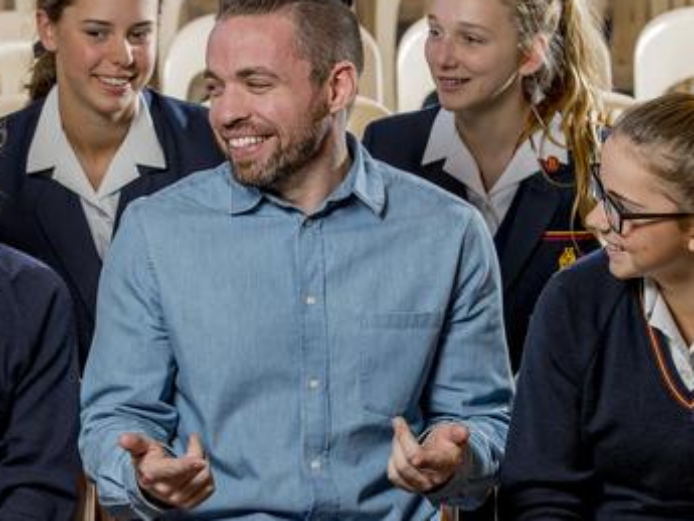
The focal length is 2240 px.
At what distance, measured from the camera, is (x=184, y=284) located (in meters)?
2.78

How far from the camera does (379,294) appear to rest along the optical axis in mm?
2798

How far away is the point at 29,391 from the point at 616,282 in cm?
77

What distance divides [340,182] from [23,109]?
36.6 inches

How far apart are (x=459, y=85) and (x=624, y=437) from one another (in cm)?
93

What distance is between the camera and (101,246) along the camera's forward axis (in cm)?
345

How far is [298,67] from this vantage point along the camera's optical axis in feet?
9.19

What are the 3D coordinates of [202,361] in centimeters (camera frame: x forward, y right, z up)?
(277, -18, -12)

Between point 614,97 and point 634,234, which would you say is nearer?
point 634,234

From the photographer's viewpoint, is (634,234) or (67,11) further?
(67,11)

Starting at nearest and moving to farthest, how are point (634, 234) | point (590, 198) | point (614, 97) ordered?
point (634, 234) < point (590, 198) < point (614, 97)

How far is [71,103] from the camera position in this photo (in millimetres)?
3520

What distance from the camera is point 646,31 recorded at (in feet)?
15.8

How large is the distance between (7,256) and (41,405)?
230 mm

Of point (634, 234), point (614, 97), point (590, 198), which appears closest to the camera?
point (634, 234)

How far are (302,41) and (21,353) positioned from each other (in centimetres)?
55

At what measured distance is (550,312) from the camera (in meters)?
2.72

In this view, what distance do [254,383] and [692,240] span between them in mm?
559

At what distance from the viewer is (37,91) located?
373 cm

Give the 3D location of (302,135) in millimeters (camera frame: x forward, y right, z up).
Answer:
(2796, -55, 155)

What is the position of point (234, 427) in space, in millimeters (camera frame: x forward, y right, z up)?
(2761, -139, -206)

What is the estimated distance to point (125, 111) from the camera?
3482 millimetres

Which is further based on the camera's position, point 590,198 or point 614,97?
point 614,97
